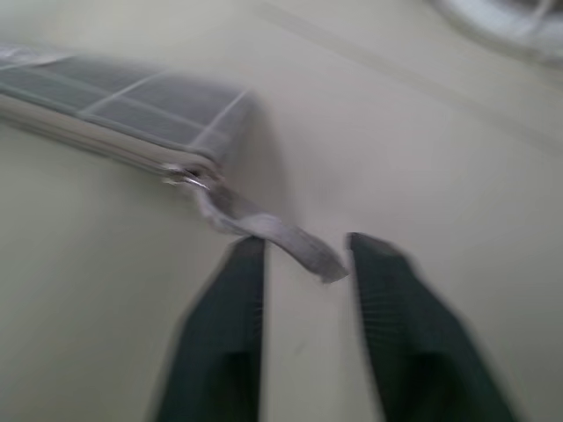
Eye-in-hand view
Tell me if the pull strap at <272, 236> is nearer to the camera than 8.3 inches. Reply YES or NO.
YES
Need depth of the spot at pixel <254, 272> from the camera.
2.9 inches
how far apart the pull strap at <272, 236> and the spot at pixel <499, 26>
11.5 inches
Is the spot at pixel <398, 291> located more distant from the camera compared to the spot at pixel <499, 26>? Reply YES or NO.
NO
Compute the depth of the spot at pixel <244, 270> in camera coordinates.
3.0 inches
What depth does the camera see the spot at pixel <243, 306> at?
2.6 inches
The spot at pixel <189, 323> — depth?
2.6 inches
